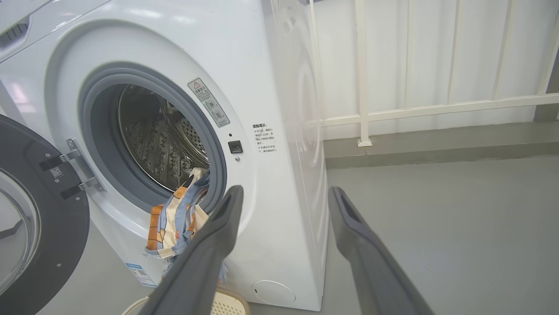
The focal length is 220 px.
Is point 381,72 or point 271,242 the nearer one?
point 271,242

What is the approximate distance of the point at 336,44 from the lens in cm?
103.7

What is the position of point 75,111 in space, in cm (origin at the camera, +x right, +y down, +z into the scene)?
(-41.8, -13.2, 42.5)

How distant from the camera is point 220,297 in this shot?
0.496 metres

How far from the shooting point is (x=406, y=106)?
1.081 m

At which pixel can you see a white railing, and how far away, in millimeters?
(437, 104), 1046 millimeters

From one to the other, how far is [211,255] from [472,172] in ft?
3.898

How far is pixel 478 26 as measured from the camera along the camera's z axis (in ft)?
2.811

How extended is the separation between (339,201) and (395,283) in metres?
0.039

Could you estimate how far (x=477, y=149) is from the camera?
0.930 m

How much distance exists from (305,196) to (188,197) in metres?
0.265

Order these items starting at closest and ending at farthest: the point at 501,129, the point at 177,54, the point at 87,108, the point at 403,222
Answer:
the point at 177,54
the point at 87,108
the point at 403,222
the point at 501,129

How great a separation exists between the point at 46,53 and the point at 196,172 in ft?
1.166

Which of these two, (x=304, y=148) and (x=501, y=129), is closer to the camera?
(x=304, y=148)

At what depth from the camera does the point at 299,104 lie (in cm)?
40.1

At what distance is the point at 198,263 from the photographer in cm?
6.7

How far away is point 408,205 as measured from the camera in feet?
2.643

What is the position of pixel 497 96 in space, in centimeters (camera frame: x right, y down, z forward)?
(102.9, -37.0, 94.9)
